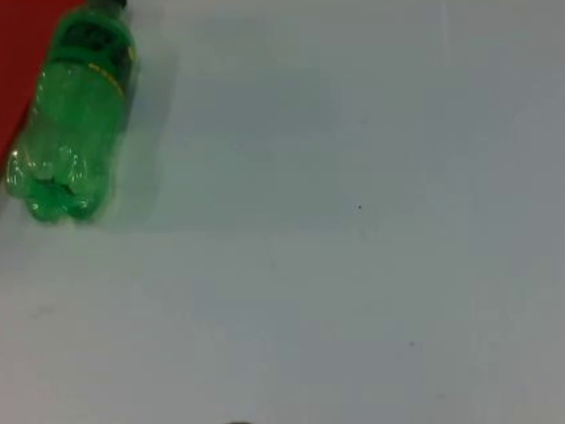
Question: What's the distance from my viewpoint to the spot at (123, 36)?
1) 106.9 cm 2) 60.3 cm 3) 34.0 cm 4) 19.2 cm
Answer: 2) 60.3 cm

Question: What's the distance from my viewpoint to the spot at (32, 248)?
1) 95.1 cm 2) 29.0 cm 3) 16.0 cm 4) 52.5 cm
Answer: 4) 52.5 cm

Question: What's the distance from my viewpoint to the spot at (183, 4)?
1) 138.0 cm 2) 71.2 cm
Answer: 2) 71.2 cm

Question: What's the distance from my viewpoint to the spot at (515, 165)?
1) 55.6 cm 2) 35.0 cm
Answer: 1) 55.6 cm

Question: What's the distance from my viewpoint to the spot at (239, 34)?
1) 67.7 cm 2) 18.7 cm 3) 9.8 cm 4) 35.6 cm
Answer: 1) 67.7 cm

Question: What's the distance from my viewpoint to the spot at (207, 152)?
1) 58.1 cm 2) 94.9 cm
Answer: 1) 58.1 cm

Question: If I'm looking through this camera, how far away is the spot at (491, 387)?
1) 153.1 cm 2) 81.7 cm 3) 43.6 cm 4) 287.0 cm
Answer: 3) 43.6 cm

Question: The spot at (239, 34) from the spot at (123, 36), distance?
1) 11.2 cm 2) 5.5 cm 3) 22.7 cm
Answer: 1) 11.2 cm

